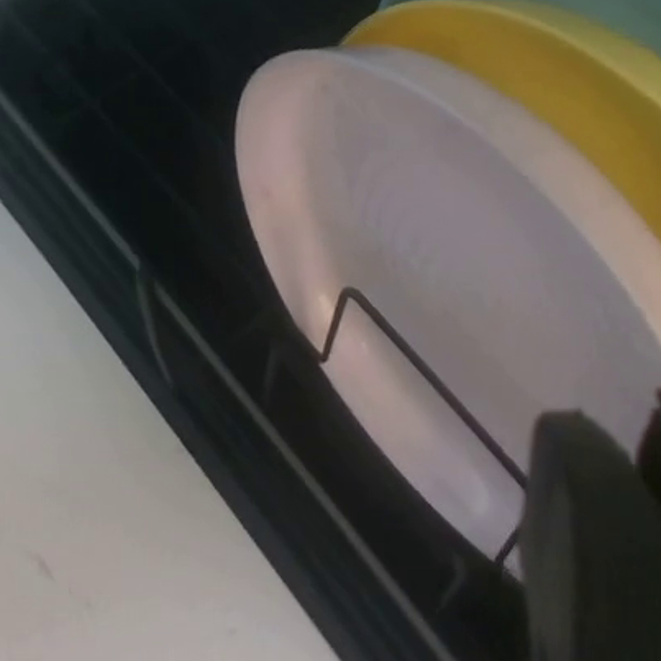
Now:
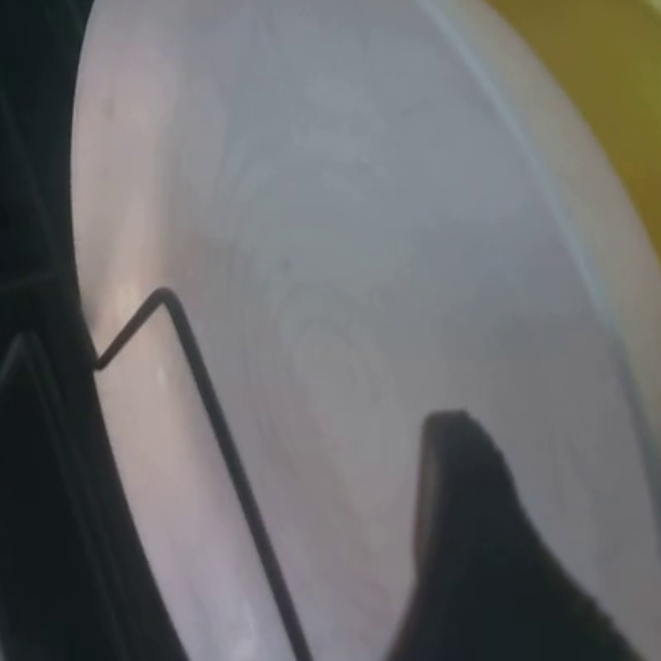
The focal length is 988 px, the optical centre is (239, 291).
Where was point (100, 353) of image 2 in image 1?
[321, 350]
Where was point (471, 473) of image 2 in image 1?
on the gripper
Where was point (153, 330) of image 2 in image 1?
[349, 318]
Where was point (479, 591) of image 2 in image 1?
on the gripper
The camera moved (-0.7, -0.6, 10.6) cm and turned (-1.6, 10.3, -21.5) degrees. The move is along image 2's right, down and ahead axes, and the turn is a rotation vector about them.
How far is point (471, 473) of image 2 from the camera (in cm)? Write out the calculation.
In image 1: it moves with the camera, so can't triangulate
Estimated depth ≈ 9.6 cm
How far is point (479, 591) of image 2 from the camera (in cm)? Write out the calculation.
In image 1: it moves with the camera, so can't triangulate
Estimated depth ≈ 7.5 cm
